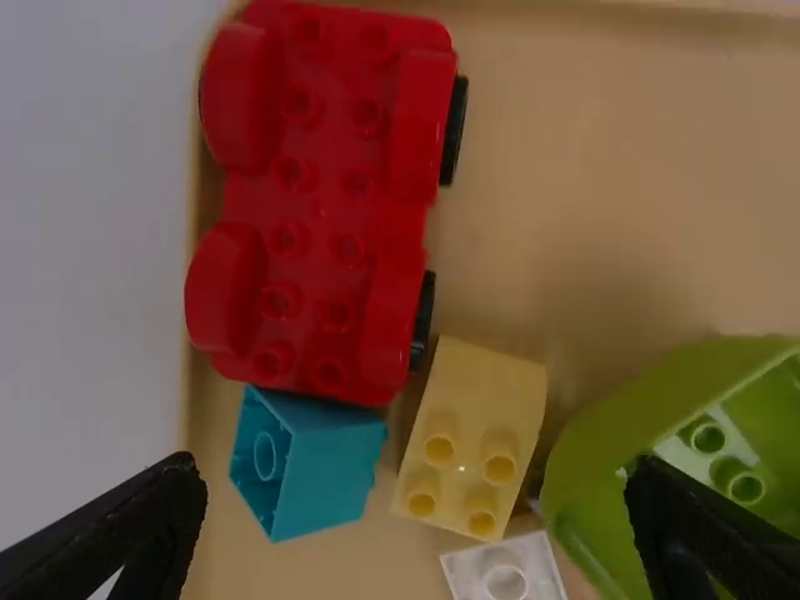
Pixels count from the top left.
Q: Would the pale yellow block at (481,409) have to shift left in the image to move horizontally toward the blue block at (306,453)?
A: yes
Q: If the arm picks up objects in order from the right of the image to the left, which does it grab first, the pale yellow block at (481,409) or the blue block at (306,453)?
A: the pale yellow block
